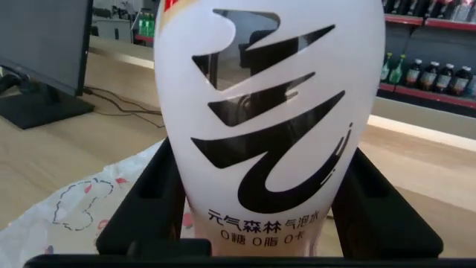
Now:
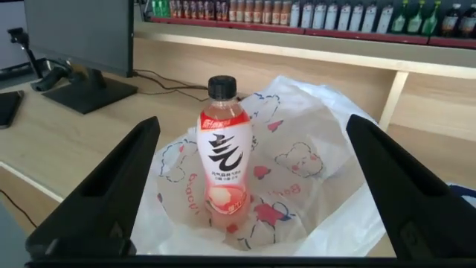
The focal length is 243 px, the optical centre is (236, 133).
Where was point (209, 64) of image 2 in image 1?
hidden
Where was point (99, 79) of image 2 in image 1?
[52, 93]
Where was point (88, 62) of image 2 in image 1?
[35, 73]
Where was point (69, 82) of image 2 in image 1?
[20, 92]
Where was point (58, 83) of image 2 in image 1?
[7, 91]
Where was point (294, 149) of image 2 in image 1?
hidden
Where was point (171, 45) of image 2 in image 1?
[136, 68]
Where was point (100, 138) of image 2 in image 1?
[31, 159]
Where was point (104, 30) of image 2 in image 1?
[58, 43]
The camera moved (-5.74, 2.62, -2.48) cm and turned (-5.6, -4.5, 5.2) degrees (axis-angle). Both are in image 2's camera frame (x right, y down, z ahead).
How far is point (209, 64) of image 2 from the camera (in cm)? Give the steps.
In image 1: hidden, so can't triangulate
Depth ≈ 70.3 cm
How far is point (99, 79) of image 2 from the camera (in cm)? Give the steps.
In image 1: (52, 93)
Lens distortion: small
Corrected for the turn = (52, 93) rotated by (5.6, 4.5, -5.2) degrees = (74, 87)
Parallax in x = 74 - 99 = -25 px
Pixels from centre = 74 - 236 = -162 px
Depth = (focal length · move right - pixels from centre · move ahead) / parallax = (243 · (-5.74) - (-162) · (-2.48)) / (-25) = (-1394.82 - 401.76) / (-25) = -1796.58 / (-25) = 71.9 cm
